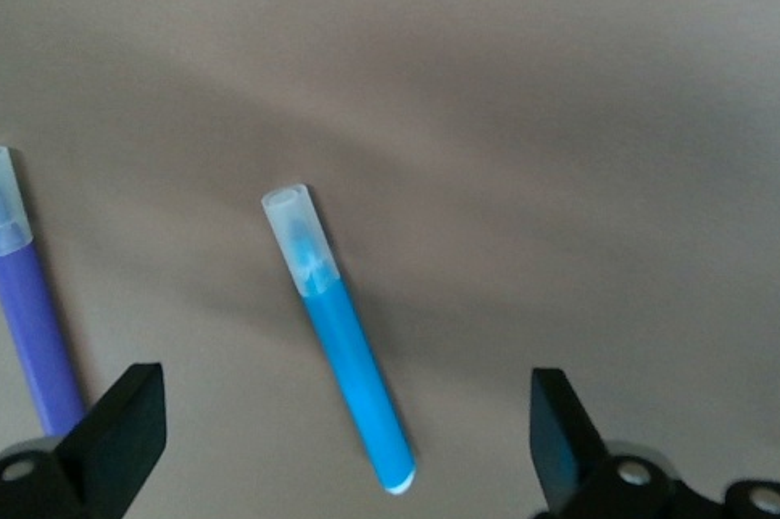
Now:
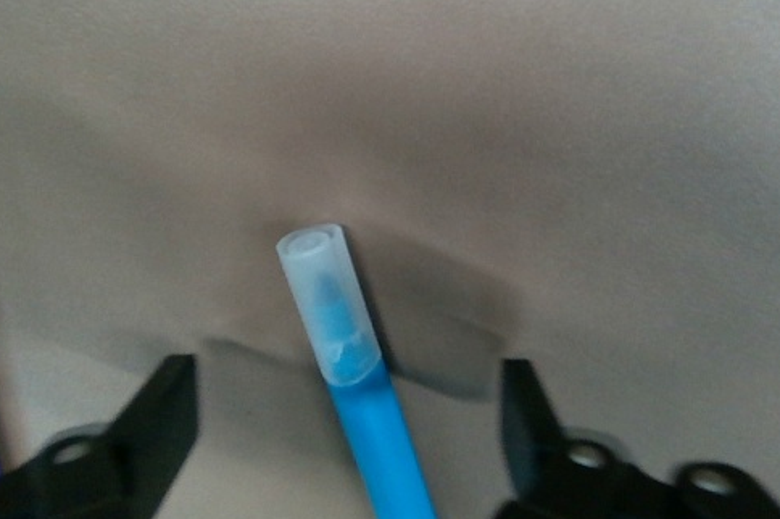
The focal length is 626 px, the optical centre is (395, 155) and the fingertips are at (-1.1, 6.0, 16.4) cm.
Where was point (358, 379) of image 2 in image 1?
[322, 292]
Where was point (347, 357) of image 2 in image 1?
[314, 276]
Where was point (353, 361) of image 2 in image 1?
[319, 279]
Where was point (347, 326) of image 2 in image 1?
[313, 255]
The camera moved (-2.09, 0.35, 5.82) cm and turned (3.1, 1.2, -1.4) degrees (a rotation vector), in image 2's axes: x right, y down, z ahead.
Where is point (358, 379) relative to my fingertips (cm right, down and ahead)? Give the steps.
Same point in image 1: (322, 292)
Lens distortion: small
With the camera's turn undone = (322, 292) rotated by (-3.1, -1.2, 1.4) degrees = (304, 326)
Parallax in x = 304 - 358 = -54 px
Pixels from centre = 304 - 395 = -91 px
Depth = (focal length × move right - pixels from centre × move ahead) / parallax = (626 × (-2.09) - (-91) × 5.82) / (-54) = (-1308.34 - (-529.62)) / (-54) = -778.72 / (-54) = 14.4 cm
Right of the camera = (x - centre x) × depth / focal length = (358 - 395) × 14.4 / 626 = -0.9 cm
Down from the camera = (y - centre y) × depth / focal length = (379 - 155) × 14.4 / 626 = 5.2 cm
From the fingertips = (right, down, depth) - fingertips = (-0.9, 5.2, 14.4) - (-1.1, 6.0, 16.4) = (0.2, -0.8, -2.0) cm
Is that point where the fingertips would close? maybe
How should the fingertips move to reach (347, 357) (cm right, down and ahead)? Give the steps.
Same point in image 1: (314, 276)
Lens distortion: small
With the camera's turn undone = (314, 276) rotated by (-3.1, -1.2, 1.4) degrees = (296, 310)
Parallax in x = 296 - 347 = -51 px
Pixels from centre = 296 - 395 = -99 px
Depth = (focal length × move right - pixels from centre × move ahead) / parallax = (626 × (-2.09) - (-99) × 5.82) / (-51) = (-1308.34 - (-576.18)) / (-51) = -732.16 / (-51) = 14.4 cm
Right of the camera = (x - centre x) × depth / focal length = (347 - 395) × 14.4 / 626 = -1.1 cm
Down from the camera = (y - centre y) × depth / focal length = (357 - 155) × 14.4 / 626 = 4.6 cm
From the fingertips = (right, down, depth) - fingertips = (-1.1, 4.6, 14.4) - (-1.1, 6.0, 16.4) = (0.0, -1.4, -2.0) cm
Is that point where the fingertips would close? maybe
